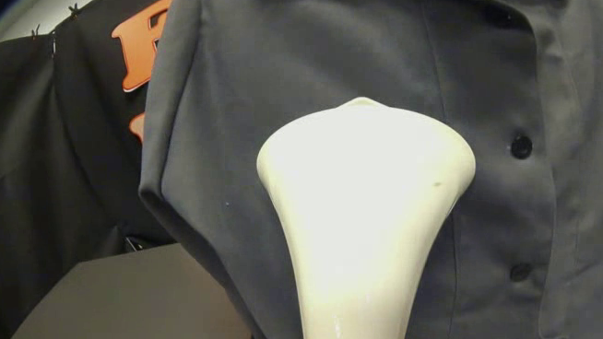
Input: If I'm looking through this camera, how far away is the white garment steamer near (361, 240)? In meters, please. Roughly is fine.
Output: about 0.10 m
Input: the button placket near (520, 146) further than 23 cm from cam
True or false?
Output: false
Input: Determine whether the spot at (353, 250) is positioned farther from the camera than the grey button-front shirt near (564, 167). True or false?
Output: false
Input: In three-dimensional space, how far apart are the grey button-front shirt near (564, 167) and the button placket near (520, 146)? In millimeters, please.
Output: about 42 mm
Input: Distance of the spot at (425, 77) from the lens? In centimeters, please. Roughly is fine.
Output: about 16 cm
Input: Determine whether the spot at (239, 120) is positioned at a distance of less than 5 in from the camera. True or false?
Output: false
